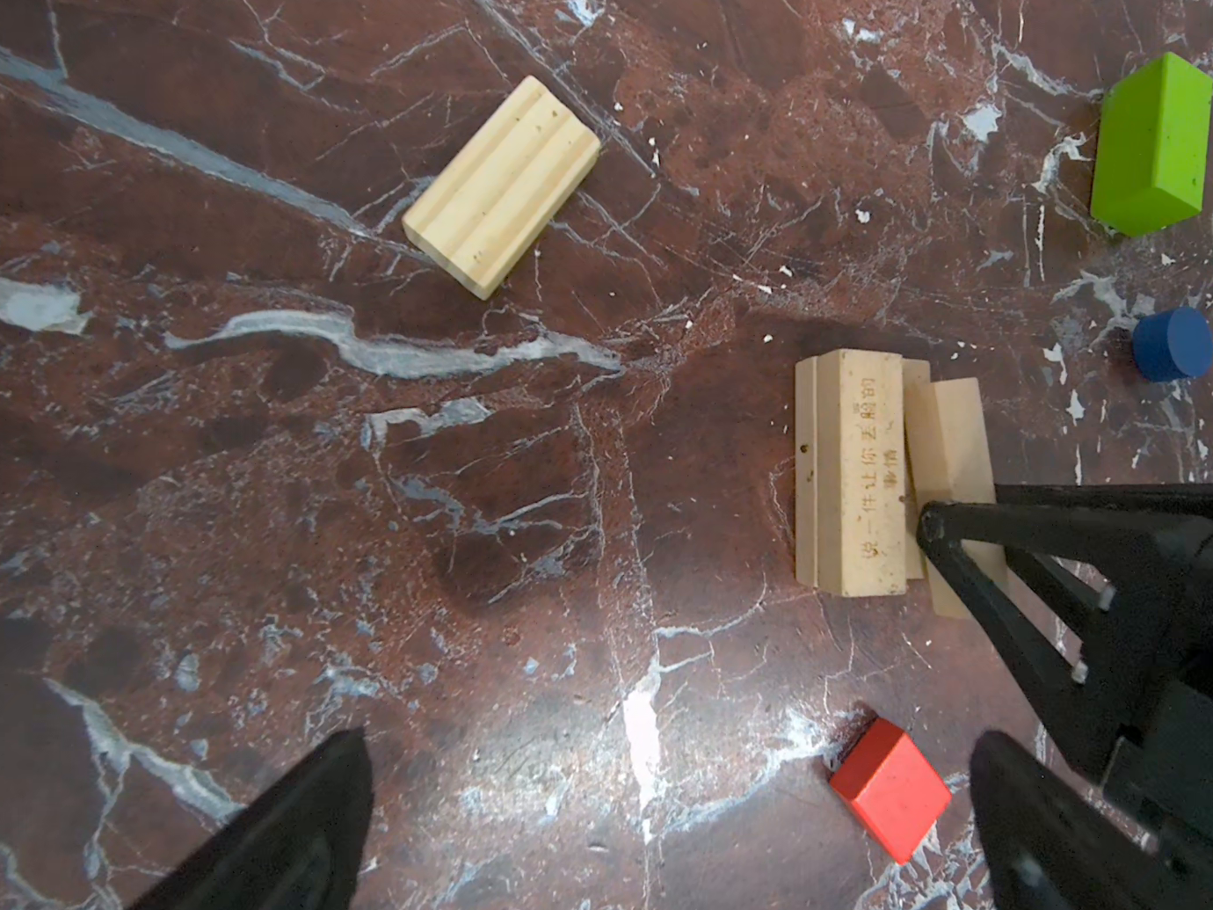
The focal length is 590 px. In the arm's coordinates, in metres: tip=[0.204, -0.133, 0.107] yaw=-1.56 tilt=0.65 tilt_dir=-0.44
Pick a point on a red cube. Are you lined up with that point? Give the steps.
Red cube: at (887, 780)
Spot straight below the gripper: (570, 636)
Error right in the picture ≈ 0.107 m
Error up in the picture ≈ -0.049 m
Picture right, in the arm's axes = (cos(yaw), sin(yaw)) = (cos(-1.56), sin(-1.56)) = (0.011, -1.000)
Picture up, in the arm's axes = (-sin(yaw), cos(yaw)) = (1.000, 0.011)
Move = error right · picture right + error up · picture up = 0.107 · (0.011, -1.000) + (-0.049) · (1.000, 0.011) = (-0.048, -0.108) m
Target = tip + move = (0.204, -0.133) + (-0.048, -0.108) = (0.156, -0.241) m
Length of the move = √((-0.048)² + (-0.108)²) = 0.118 m
Lined up (within 0.02 m)? 0.118 ≥ 0.02, so no
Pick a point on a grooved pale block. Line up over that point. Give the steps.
Grooved pale block: at (477, 220)
Spot straight below the gripper: (570, 636)
Error right in the picture ≈ -0.033 m
Error up in the picture ≈ 0.119 m
Picture right, in the arm's axes = (cos(yaw), sin(yaw)) = (cos(-1.56), sin(-1.56)) = (0.011, -1.000)
Picture up, in the arm's axes = (-sin(yaw), cos(yaw)) = (1.000, 0.011)
Move = error right · picture right + error up · picture up = -0.033 · (0.011, -1.000) + 0.119 · (1.000, 0.011) = (0.119, 0.034) m
Target = tip + move = (0.204, -0.133) + (0.119, 0.034) = (0.323, -0.099) m
Length of the move = √(0.119² + 0.034²) = 0.124 m
Lined up before moving (within 0.02 m)? 0.124 ≥ 0.02, so no
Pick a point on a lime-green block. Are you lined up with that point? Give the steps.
Lime-green block: at (1157, 110)
Spot straight below the gripper: (570, 636)
Error right in the picture ≈ 0.243 m
Error up in the picture ≈ 0.197 m
Picture right, in the arm's axes = (cos(yaw), sin(yaw)) = (cos(-1.56), sin(-1.56)) = (0.011, -1.000)
Picture up, in the arm's axes = (-sin(yaw), cos(yaw)) = (1.000, 0.011)
Move = error right · picture right + error up · picture up = 0.243 · (0.011, -1.000) + 0.197 · (1.000, 0.011) = (0.200, -0.241) m
Target = tip + move = (0.204, -0.133) + (0.200, -0.241) = (0.404, -0.374) m
Length of the move = √(0.200² + (-0.241)²) = 0.313 m
Lined up (within 0.02 m)? 0.313 ≥ 0.02, so no
